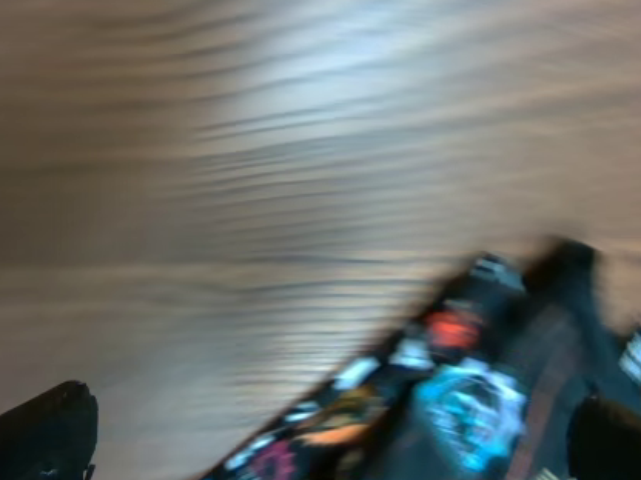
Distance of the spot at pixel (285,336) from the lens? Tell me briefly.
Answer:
The depth of the spot at pixel (285,336) is 0.213 m.
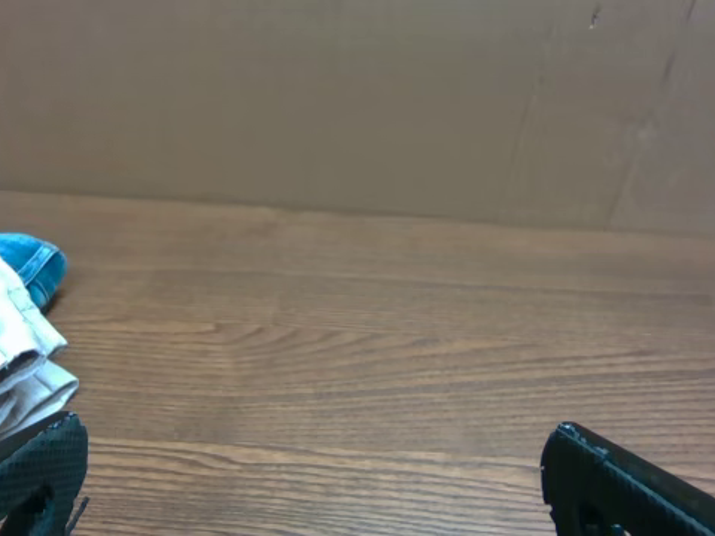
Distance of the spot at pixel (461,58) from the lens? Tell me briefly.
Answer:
The depth of the spot at pixel (461,58) is 0.541 m.
